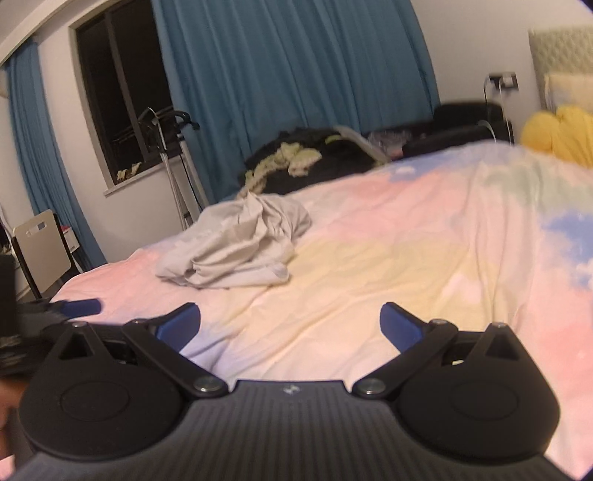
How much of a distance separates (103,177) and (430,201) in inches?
76.12

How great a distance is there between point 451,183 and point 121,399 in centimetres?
59.5

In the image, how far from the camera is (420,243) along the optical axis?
37.1 cm

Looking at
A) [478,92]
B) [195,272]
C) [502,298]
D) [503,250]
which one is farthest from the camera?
[478,92]

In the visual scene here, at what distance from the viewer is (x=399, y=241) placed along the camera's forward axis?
0.40 meters

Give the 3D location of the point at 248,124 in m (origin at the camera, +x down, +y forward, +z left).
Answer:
(-0.685, 1.535, 0.251)

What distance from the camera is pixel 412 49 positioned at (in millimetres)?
1397

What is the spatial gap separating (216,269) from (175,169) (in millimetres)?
1215

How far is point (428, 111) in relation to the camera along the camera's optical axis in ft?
5.23

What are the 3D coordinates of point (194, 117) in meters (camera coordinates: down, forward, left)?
(-0.707, 1.428, 0.559)

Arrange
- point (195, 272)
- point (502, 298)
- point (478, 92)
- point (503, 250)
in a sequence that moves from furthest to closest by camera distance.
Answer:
point (478, 92) > point (195, 272) > point (503, 250) > point (502, 298)

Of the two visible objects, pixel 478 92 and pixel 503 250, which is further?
pixel 478 92

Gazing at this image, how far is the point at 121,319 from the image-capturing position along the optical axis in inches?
15.79

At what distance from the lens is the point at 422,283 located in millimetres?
301

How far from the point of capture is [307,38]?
1.33 meters

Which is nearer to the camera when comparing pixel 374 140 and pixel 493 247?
pixel 493 247

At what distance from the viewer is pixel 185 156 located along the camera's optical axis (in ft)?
4.12

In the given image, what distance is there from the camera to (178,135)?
1.21 meters

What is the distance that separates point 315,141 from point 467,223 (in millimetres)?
1056

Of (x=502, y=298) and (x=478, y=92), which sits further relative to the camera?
(x=478, y=92)

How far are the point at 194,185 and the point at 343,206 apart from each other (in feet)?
3.21

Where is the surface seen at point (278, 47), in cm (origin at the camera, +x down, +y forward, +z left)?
(-112.9, 134.9, 7.7)

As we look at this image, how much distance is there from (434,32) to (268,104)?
3.929 ft
